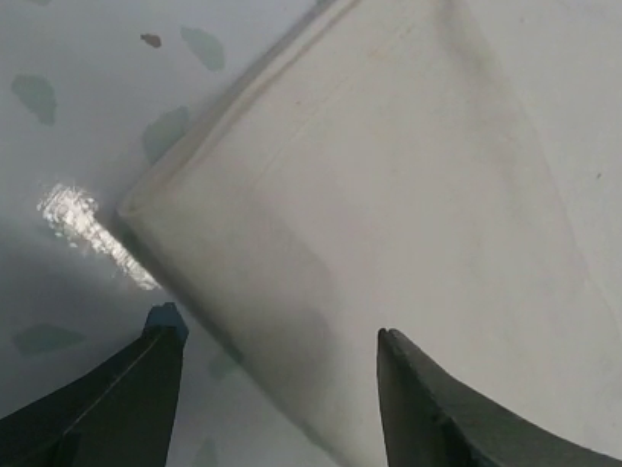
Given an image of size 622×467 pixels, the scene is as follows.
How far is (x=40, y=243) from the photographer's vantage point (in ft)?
0.44

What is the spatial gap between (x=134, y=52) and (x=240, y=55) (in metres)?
0.03

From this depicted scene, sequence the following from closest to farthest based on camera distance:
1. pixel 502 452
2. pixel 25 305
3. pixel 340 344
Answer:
pixel 502 452
pixel 25 305
pixel 340 344

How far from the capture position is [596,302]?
25.2 centimetres

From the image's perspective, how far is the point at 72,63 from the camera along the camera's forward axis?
13.7 centimetres

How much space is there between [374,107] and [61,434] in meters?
0.13

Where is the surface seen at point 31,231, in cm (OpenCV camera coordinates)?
(-6.3, 0.0, 13.3)

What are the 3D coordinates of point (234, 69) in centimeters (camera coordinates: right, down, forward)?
(-2.0, -4.3, 15.9)

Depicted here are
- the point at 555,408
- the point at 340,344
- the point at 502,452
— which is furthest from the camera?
the point at 555,408

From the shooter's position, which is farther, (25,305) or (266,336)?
(266,336)

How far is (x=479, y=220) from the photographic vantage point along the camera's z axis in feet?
0.69

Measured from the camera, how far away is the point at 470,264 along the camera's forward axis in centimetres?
20.9

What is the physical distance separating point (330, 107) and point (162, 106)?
0.05 m

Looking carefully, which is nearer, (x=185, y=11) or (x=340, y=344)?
(x=185, y=11)

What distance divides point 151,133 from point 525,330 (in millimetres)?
157

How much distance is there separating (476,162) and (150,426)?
5.63 inches

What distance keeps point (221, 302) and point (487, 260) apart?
0.340ft

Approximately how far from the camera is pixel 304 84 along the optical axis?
170 millimetres

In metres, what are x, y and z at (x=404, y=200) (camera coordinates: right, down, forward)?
(0.030, -0.010, 0.192)

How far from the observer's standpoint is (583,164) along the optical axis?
0.24 metres

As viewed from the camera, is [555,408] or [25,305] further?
[555,408]

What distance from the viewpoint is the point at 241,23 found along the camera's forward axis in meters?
0.16

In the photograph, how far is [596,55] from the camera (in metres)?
0.25
